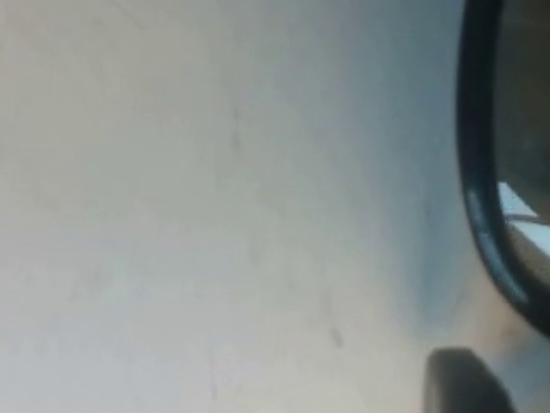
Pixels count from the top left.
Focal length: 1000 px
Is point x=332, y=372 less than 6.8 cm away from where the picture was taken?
no
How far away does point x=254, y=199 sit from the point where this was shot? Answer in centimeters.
roughly 13.6 cm
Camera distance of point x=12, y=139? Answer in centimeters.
roughly 13.4 cm
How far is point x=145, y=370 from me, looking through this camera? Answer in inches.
roughly 5.6 in
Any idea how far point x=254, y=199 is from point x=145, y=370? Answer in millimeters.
roughly 30 mm
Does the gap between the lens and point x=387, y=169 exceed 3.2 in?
yes
